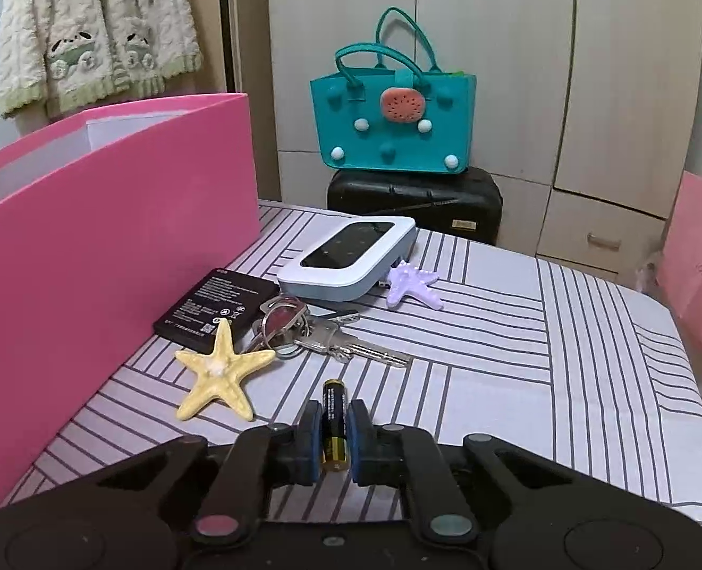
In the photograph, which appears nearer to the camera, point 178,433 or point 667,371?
point 178,433

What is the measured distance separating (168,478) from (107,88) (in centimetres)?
103.5

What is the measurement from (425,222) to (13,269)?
2.410 feet

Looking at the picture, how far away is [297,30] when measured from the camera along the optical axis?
0.823m

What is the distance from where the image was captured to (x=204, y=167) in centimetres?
22.0

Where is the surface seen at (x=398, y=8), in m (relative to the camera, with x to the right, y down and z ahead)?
(0.113, -0.632, 0.737)

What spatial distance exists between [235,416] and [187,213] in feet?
0.403

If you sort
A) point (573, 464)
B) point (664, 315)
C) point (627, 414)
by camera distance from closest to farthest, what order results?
point (573, 464) < point (627, 414) < point (664, 315)

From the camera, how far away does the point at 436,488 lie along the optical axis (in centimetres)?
6.6

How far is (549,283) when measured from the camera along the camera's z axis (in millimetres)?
265

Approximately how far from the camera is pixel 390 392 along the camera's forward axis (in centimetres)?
18.4

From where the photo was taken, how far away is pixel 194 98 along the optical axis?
0.254 m

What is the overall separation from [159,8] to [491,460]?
1206mm

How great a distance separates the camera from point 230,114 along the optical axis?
0.743 feet

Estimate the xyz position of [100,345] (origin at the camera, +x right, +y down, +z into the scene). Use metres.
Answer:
(-0.128, 0.029, 0.172)

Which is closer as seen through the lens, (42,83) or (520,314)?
(520,314)

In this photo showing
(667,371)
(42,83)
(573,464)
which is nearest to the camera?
(573,464)

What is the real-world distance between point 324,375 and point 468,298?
0.110 meters

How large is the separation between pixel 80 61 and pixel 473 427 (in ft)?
3.470

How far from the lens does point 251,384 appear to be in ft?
0.604

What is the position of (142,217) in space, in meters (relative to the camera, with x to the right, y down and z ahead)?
(-0.108, -0.037, 0.185)

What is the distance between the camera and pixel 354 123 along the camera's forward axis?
754mm

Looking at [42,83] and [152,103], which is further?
[42,83]
